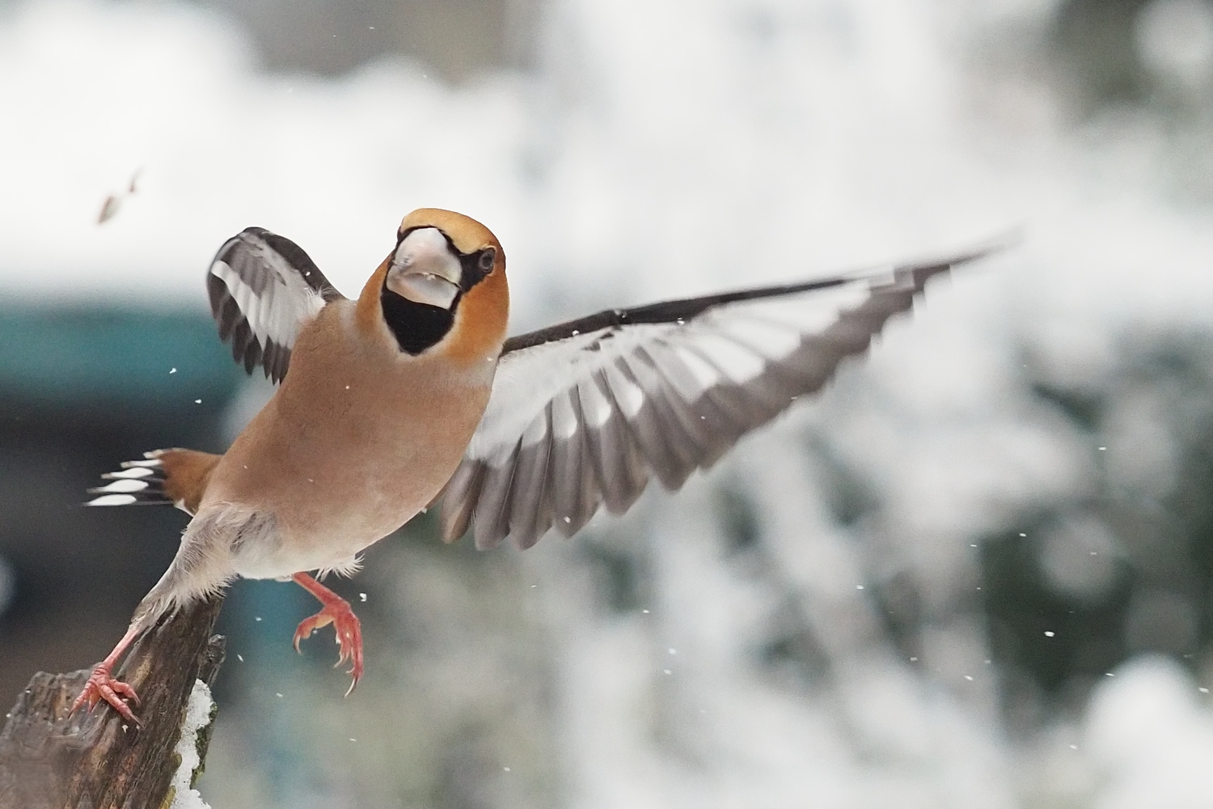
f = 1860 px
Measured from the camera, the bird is 40.4 cm away.
